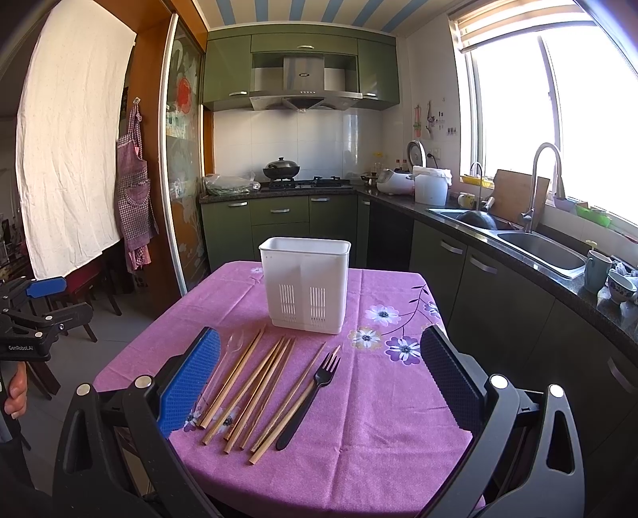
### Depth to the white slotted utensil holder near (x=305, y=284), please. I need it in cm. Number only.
39.4

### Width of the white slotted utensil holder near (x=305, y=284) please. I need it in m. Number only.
0.138

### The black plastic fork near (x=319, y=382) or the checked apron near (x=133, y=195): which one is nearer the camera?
black plastic fork

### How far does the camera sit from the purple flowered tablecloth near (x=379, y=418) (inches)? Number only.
10.3

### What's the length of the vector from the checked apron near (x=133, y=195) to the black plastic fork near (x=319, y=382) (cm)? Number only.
140.9

